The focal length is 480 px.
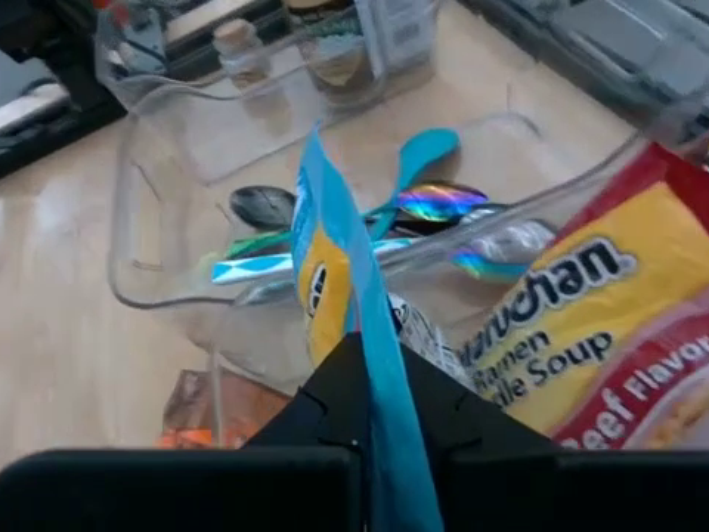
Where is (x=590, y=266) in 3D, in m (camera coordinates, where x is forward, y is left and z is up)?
(0.155, -0.073, 0.000)

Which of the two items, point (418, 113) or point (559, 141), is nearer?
point (559, 141)

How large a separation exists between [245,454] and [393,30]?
14.91 inches

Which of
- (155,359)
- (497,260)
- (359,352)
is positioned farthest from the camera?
(155,359)

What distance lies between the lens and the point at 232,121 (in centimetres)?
43.2

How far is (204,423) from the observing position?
0.231 m

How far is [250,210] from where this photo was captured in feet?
1.069

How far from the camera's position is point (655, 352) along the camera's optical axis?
0.444ft

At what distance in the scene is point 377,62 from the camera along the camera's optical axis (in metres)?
0.369

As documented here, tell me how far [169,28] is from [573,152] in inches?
19.83

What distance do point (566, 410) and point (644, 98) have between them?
237 millimetres

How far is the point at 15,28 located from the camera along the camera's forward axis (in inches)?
15.89

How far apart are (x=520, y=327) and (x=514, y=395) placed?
23mm

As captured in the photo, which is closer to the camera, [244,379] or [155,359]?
[244,379]

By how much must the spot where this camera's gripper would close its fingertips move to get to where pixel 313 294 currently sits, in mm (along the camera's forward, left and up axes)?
(23, 14, 11)

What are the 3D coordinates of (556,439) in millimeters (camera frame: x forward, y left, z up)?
(149, -61, -53)

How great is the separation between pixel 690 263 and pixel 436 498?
0.116 m

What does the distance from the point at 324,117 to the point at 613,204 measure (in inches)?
11.07

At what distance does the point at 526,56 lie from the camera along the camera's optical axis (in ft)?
1.231

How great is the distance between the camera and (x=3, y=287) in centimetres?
38.2

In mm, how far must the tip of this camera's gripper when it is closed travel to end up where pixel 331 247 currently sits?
29

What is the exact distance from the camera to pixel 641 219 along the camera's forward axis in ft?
0.482

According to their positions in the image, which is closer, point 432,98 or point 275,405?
point 275,405

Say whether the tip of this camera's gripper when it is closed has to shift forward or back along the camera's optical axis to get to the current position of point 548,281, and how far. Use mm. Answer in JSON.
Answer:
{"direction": "forward", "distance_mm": 53}

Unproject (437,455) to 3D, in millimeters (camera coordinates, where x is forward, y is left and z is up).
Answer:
(61, -10, -24)

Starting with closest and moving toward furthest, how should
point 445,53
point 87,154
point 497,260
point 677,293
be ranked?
point 677,293 → point 497,260 → point 445,53 → point 87,154

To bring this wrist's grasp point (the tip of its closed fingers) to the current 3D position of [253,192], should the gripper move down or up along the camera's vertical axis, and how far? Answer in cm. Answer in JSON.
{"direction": "up", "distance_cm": 7.1}
